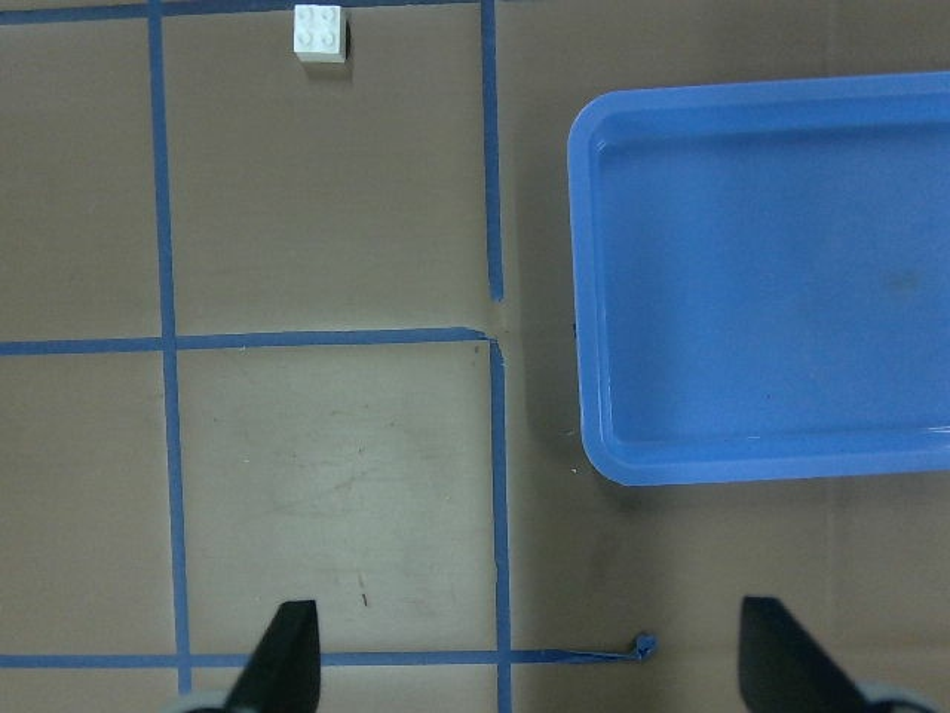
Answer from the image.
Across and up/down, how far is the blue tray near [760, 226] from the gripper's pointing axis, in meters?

Right: 0.185 m, up: 0.114 m

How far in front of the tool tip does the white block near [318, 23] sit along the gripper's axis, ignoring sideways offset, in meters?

0.345 m

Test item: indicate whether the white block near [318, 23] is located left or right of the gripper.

Left

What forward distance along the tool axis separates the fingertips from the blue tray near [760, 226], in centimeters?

34.6 cm

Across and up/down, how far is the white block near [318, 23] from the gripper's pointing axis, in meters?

Left: 0.126 m, up: 0.252 m

